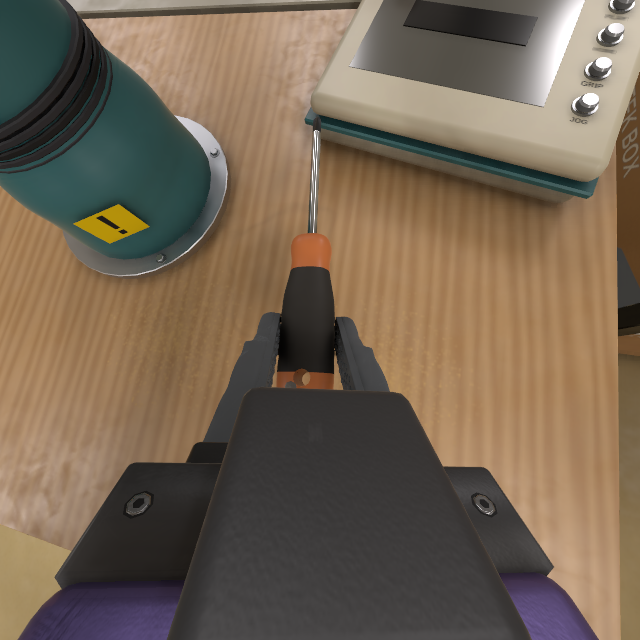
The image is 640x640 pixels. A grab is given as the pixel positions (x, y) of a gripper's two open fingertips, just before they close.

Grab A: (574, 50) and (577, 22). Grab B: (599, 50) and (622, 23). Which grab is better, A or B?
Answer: B

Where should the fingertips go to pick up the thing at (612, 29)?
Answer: [[589, 29], [630, 43]]

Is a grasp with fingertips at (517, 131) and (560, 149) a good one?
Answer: No

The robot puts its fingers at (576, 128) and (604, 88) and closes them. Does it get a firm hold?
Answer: Yes

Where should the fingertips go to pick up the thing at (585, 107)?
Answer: [[563, 96], [605, 115]]

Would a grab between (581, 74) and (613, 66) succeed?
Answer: Yes

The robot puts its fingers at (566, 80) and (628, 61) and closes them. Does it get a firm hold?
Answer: Yes

